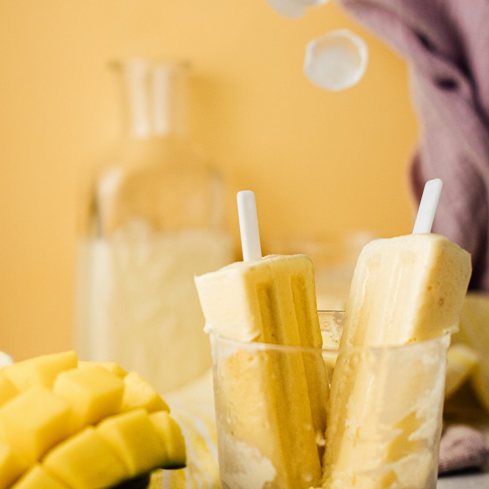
how about the glass bottle with milky liquid at <149, 236>, is it farther than 200cm from the camera
Yes or no?
No

How far does the clear glass tumbler at <353, 457> lie from the point of view of this shot?
Around 40.7cm

Of the spot at <174, 82> and the spot at <106, 403>, which sits deeper in the scene?
The spot at <174, 82>

distance from camera to the spot at <106, 23>?
Around 81.4cm

Where along the depth axis is the spot at <312, 469>, counting from the camera?
Around 41.3cm

